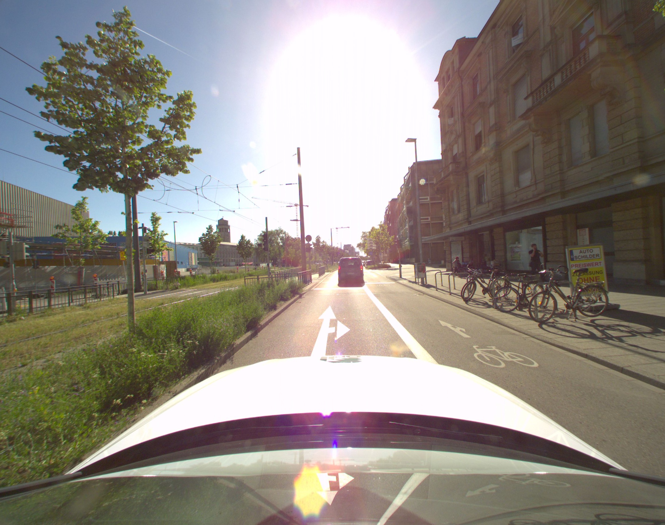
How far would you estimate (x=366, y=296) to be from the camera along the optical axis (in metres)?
10.9

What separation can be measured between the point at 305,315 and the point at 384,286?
797 cm

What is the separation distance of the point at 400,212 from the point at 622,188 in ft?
184

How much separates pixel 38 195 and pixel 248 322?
73222 millimetres

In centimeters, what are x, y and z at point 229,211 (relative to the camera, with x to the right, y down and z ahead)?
(-775, -356, 1796)

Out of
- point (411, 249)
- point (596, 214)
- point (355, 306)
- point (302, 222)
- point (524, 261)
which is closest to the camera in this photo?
point (355, 306)

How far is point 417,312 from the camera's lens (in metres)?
7.28

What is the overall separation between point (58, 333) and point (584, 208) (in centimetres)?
1887

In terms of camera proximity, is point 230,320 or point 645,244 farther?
point 645,244

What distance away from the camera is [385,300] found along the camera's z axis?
32.2ft

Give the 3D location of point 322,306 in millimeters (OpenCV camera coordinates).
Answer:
(-517, 1542, 8565)

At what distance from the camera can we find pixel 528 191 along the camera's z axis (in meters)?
14.2

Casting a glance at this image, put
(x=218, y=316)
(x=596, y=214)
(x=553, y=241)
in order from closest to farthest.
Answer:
(x=218, y=316), (x=596, y=214), (x=553, y=241)

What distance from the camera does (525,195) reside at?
47.2 feet

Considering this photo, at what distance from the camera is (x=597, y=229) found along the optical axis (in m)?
10.8

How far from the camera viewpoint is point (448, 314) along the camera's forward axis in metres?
6.90

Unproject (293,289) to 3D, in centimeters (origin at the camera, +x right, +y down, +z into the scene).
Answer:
(-195, 126, 1112)

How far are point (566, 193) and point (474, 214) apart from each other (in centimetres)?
784

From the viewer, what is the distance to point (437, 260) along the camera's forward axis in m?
51.4

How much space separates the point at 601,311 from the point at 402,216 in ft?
187

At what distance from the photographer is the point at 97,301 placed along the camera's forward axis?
13410 millimetres

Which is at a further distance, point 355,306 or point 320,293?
point 320,293
